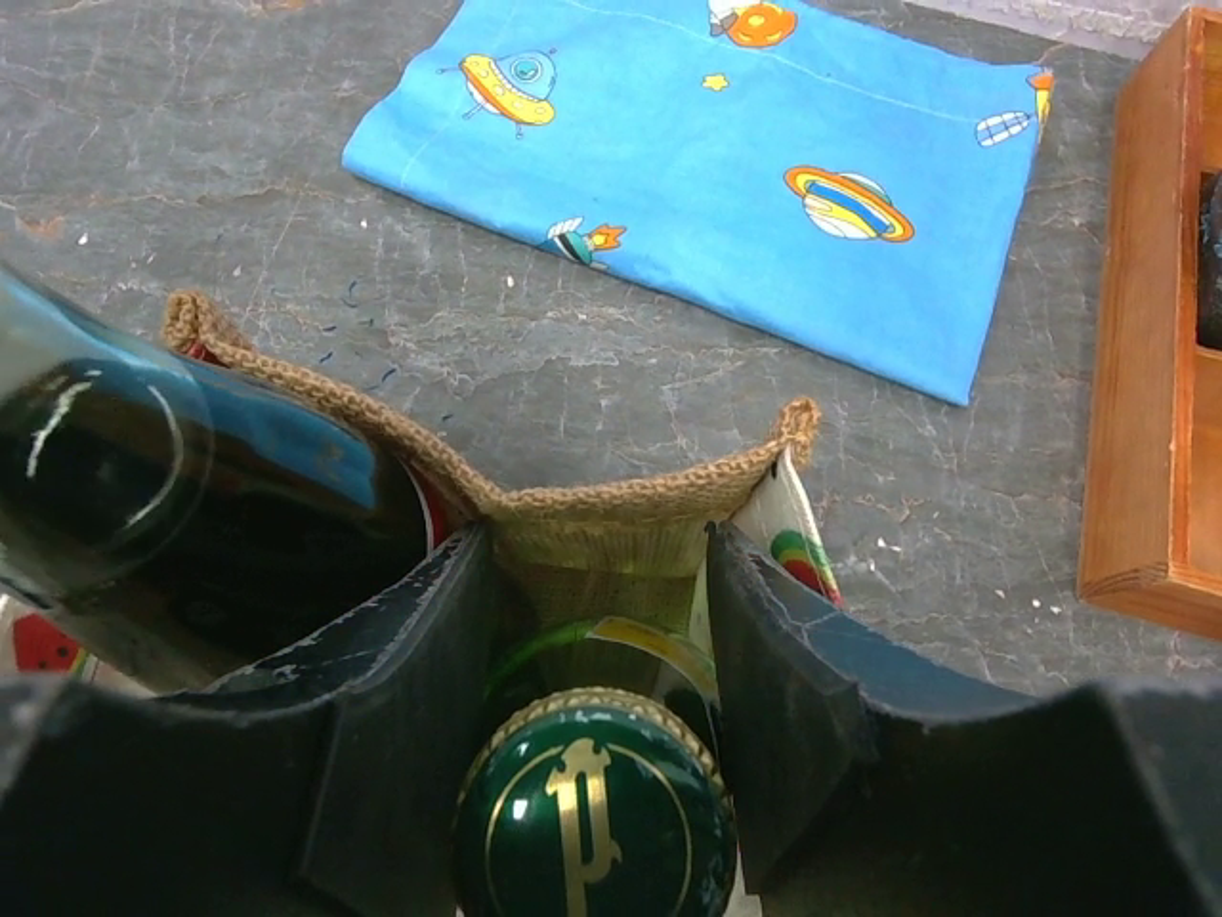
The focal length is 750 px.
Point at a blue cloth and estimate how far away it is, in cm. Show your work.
Pixel: (808, 172)
Endpoints: (447, 29), (1008, 240)
Apparent span = √((1008 − 447)² + (240 − 29)²) = 599 px
Actual span ≈ 28.2 cm
Distance from the camera = focal length × actual span ÷ apparent span = 750 × 28.2 ÷ 599 = 35.3 cm
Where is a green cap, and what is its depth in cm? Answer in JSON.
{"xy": [596, 812], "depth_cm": 9.1}
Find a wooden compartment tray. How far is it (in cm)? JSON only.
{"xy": [1152, 507], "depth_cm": 25.0}
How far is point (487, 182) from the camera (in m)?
0.328
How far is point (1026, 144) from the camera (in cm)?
33.0
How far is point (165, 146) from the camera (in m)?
0.343
